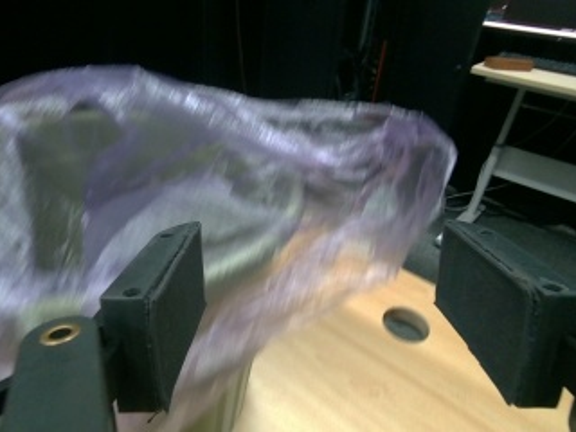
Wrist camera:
For the surface at (429, 288) versus the surface at (490, 225), the deeper object is the surface at (490, 225).
Measured in 3D, the distance from the surface at (490, 225) to the surface at (359, 24) is 1.18 m.
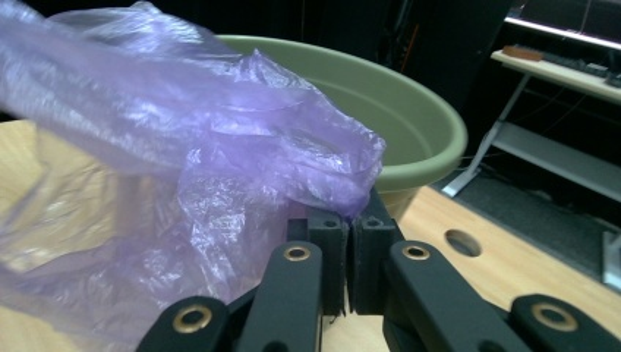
For the surface at (434, 197) versus the surface at (385, 123), the deeper object is the surface at (434, 197).
Measured in 3D, the distance from the surface at (525, 81) to the surface at (384, 43) is 0.80 m.
